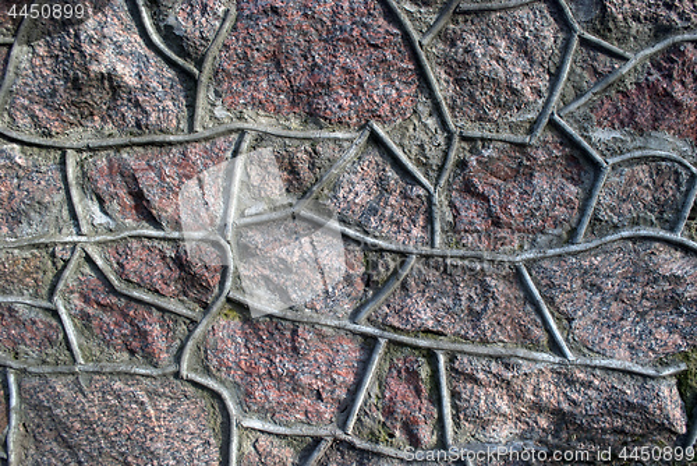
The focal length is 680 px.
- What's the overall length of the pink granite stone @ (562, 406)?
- around 13.8 inches
